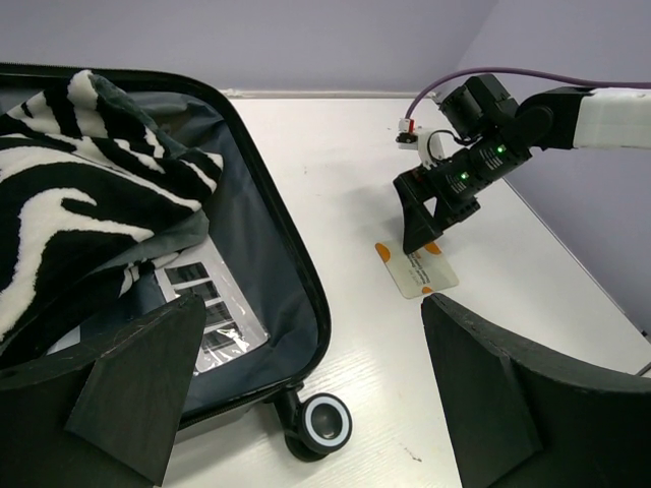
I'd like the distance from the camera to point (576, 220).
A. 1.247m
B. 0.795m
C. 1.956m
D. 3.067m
B
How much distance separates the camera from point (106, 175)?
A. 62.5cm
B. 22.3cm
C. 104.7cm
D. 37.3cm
D
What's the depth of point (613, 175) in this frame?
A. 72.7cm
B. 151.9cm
A
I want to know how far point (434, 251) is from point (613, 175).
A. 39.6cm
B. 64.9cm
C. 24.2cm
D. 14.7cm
A
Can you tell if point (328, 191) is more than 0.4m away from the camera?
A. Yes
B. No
A
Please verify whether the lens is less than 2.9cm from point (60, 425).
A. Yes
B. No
B
